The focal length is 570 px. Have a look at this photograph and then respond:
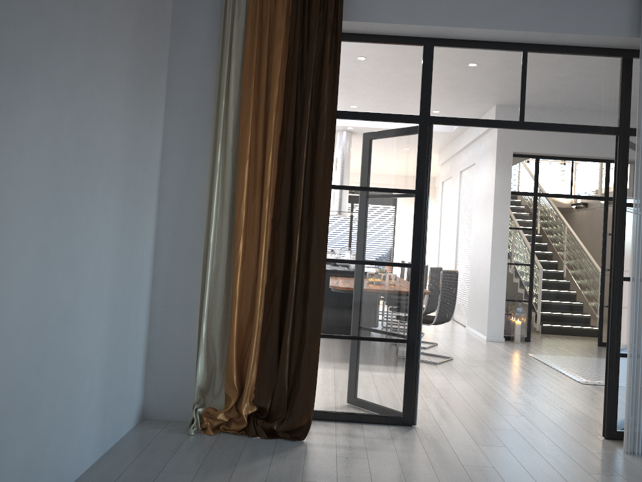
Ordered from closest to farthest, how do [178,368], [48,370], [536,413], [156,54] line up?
[48,370], [156,54], [178,368], [536,413]

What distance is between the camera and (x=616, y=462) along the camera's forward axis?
3.50 m

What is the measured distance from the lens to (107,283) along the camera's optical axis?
303 centimetres

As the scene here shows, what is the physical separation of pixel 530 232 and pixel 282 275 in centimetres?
570

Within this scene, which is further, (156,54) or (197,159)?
(197,159)

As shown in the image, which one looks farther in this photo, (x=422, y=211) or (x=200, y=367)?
(x=422, y=211)

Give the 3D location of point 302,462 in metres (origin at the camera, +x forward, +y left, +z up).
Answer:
(3.21, 0.10, -1.22)

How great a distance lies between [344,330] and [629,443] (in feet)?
6.38

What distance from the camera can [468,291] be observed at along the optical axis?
31.1 feet

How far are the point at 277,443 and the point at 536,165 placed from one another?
634 cm

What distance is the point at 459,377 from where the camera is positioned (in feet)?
18.4

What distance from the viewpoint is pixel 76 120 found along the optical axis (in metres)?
2.55

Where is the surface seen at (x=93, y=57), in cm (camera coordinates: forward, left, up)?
(267, 106, 86)

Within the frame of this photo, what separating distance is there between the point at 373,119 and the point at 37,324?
2.54 m

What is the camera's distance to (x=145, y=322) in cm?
372

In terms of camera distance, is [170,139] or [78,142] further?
[170,139]

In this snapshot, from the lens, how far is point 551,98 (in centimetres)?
398

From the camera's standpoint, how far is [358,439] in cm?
364

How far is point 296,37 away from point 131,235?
5.37ft

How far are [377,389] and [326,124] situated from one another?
183 centimetres

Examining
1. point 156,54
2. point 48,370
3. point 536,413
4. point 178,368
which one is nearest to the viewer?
point 48,370

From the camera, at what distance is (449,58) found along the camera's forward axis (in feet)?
13.1

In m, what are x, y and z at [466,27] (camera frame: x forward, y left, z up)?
(3.78, -0.97, 1.42)
